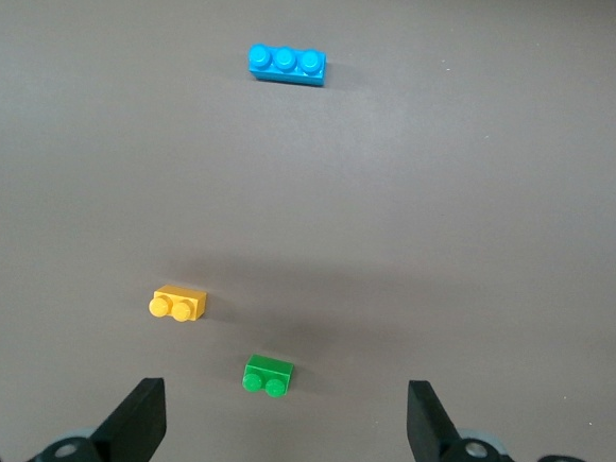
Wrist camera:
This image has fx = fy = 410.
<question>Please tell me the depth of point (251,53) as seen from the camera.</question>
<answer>50.8 centimetres</answer>
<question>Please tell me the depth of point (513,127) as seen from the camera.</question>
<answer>53.7 centimetres</answer>
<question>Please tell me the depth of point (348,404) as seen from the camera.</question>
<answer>60.1 centimetres</answer>
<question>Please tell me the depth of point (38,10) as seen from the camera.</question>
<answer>57.1 centimetres</answer>
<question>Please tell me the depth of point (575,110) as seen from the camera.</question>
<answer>52.8 centimetres</answer>
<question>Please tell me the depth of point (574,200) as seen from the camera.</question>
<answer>54.1 centimetres</answer>
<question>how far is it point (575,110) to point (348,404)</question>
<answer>50.8 centimetres</answer>
